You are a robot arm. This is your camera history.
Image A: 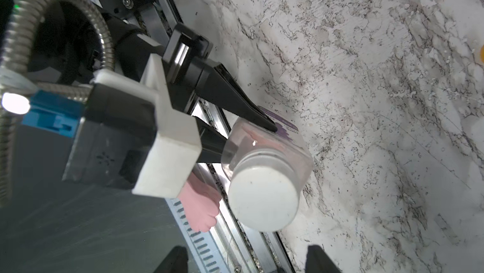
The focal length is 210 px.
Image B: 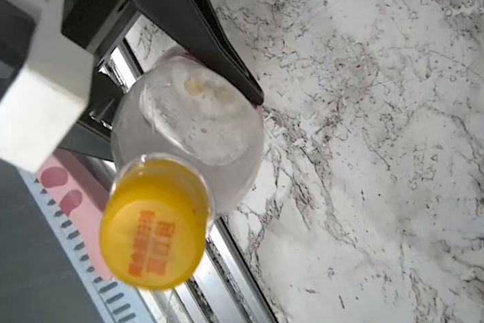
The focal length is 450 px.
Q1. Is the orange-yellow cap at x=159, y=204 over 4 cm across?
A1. No

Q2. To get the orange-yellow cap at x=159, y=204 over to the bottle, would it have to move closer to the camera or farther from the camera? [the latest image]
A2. farther

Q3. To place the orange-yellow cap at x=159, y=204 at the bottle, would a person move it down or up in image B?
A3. up

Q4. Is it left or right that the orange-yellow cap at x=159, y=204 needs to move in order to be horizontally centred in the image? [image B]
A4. right

